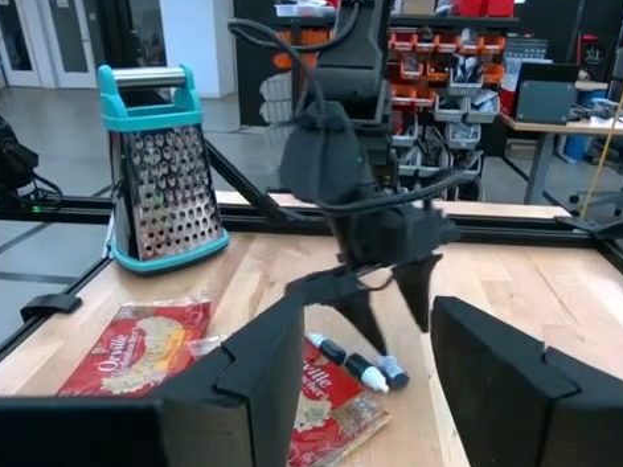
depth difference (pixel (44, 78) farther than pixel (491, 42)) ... 3.36 metres.
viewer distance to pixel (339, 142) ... 0.32 metres.
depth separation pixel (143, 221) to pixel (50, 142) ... 3.47 metres.
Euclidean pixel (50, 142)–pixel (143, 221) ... 4.19 metres.
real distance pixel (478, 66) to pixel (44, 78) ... 5.49 metres.
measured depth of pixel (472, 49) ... 2.10 metres.
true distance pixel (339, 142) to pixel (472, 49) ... 2.12 metres.
